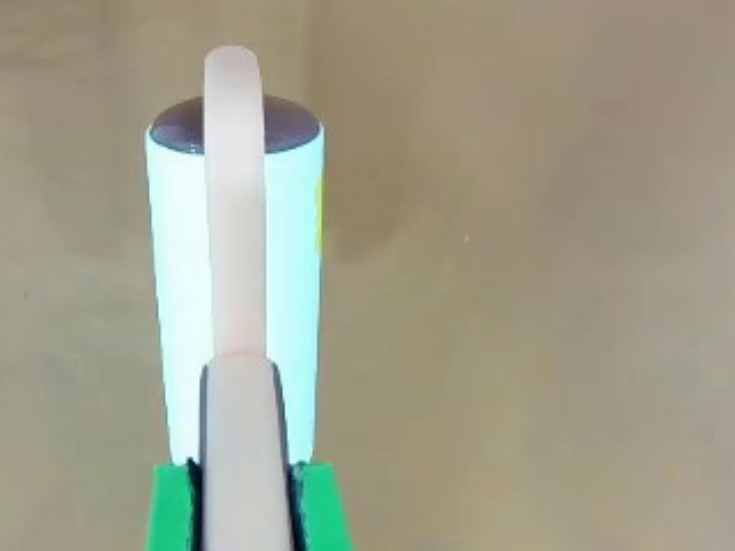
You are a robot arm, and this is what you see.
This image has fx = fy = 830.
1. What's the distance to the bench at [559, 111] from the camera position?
34.3 cm
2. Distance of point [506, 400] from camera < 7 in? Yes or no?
no
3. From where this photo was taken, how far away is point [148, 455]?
38.1 cm
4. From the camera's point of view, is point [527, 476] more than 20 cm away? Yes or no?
yes
